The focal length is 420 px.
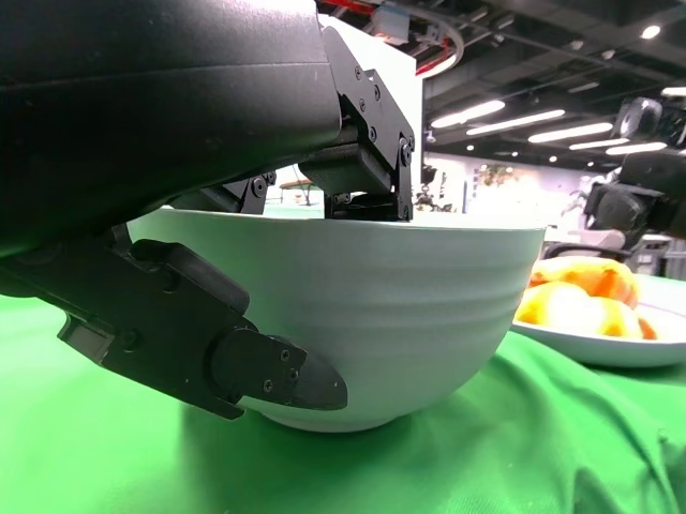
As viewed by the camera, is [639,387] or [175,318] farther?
[639,387]

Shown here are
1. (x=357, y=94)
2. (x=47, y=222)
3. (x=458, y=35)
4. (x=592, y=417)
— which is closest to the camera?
(x=47, y=222)

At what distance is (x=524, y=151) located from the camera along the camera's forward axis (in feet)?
18.682

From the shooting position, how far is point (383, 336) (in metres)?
0.150

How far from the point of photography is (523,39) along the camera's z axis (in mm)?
4381

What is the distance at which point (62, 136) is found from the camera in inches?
2.47

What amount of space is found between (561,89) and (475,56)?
4.137 ft

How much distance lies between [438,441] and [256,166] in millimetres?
157

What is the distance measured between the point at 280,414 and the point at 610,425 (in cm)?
15.9

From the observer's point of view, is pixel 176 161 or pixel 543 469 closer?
pixel 176 161

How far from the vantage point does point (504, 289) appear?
0.542ft

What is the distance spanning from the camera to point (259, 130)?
8.4 centimetres

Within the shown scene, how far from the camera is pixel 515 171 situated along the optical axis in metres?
5.670

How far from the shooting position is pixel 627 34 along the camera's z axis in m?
4.171

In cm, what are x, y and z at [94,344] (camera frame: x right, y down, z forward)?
(-5.3, 1.8, 8.7)

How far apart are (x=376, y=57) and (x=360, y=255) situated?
2459mm

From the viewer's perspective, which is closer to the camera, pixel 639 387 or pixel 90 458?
pixel 90 458

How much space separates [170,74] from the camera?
0.069 m

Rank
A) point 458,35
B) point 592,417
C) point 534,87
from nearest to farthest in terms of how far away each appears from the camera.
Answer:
point 592,417
point 458,35
point 534,87

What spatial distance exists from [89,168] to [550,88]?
6391 mm

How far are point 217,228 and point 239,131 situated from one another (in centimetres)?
6.5

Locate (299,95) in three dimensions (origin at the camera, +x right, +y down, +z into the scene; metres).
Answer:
(-0.011, -0.035, 0.091)

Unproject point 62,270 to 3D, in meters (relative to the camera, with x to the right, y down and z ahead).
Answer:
(-0.053, 0.002, 0.077)
